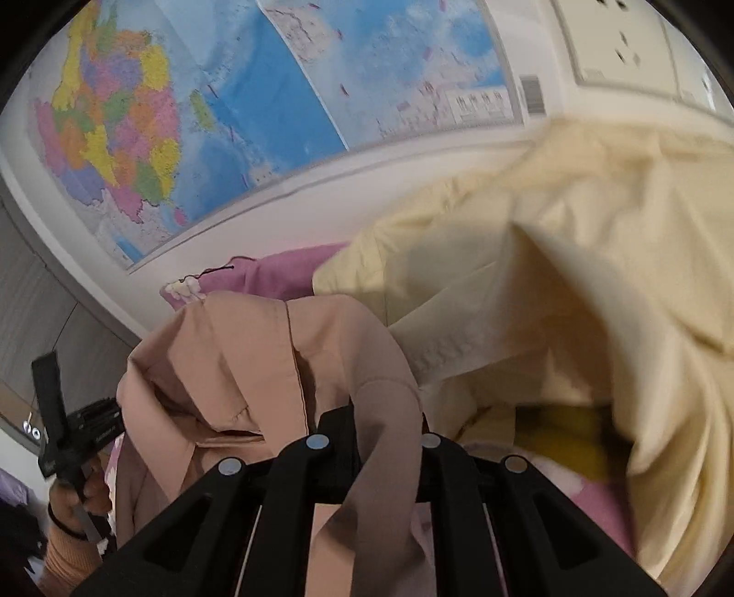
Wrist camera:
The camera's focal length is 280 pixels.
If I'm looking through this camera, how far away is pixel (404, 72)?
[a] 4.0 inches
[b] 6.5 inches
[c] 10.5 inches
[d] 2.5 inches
[b]
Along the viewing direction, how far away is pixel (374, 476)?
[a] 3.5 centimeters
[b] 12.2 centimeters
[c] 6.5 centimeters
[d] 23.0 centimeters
[c]
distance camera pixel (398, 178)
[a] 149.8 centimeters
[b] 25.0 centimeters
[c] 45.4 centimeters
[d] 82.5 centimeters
[b]
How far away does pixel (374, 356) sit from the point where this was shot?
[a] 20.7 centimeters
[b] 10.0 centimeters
[b]
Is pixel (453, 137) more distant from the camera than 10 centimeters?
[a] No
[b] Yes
[b]
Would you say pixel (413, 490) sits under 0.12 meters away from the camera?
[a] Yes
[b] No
[a]
